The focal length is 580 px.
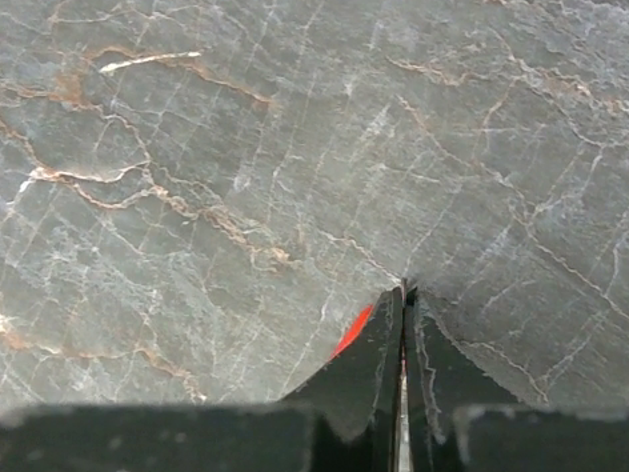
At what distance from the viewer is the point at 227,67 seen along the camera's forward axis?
17.7 centimetres

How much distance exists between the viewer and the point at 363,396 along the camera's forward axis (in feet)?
0.264

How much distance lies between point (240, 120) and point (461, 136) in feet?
0.214

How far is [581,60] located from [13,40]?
17.5 cm

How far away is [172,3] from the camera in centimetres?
18.3

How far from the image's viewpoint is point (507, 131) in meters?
0.149

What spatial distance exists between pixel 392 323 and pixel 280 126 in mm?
78

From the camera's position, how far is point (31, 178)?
0.198 metres

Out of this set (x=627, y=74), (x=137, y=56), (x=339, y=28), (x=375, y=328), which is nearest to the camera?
(x=375, y=328)

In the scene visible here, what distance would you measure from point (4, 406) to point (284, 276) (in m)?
0.103

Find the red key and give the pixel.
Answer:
(355, 326)

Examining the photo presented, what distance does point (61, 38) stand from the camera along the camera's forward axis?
0.195 metres

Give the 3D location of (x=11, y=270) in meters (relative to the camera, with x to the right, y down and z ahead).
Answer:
(-0.094, 0.011, 0.200)

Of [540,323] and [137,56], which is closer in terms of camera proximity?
[540,323]

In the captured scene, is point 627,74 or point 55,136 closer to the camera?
point 627,74

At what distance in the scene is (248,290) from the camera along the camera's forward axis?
17.3 cm

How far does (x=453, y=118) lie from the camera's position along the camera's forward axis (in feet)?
0.505

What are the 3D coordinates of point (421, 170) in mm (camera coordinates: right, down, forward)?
(30, -18, 157)
